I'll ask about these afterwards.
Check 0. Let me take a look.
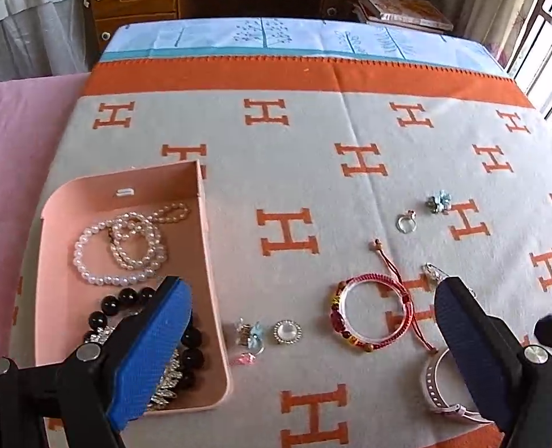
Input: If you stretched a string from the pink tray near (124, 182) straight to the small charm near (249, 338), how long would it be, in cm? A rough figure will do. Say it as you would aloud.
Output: Fifteen centimetres.
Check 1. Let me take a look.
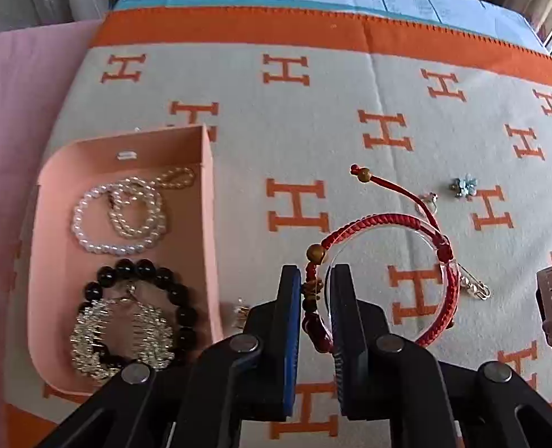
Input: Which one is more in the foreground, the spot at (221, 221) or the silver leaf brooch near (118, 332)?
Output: The silver leaf brooch near (118, 332).
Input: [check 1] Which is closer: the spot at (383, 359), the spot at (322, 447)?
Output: The spot at (383, 359).
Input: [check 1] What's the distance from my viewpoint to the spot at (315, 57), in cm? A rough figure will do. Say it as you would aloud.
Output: Thirty-three centimetres.
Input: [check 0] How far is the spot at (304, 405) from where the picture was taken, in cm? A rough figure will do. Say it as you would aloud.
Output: Twenty-two centimetres.
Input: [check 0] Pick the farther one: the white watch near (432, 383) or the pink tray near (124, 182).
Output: The pink tray.
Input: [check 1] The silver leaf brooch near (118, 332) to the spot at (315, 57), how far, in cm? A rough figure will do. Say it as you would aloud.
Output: Thirty-one centimetres.
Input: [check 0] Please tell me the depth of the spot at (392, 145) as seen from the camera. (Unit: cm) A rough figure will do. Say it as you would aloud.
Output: Thirty-five centimetres.
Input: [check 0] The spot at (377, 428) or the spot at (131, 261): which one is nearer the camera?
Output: The spot at (377, 428).
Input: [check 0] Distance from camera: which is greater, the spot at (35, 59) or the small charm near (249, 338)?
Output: The spot at (35, 59).
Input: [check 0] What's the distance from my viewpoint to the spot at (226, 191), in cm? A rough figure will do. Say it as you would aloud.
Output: Thirty-one centimetres.
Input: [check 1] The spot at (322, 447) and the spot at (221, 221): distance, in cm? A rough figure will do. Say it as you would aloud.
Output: Eighteen centimetres.
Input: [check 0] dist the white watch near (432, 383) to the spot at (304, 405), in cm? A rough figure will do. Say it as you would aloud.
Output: Nine centimetres.
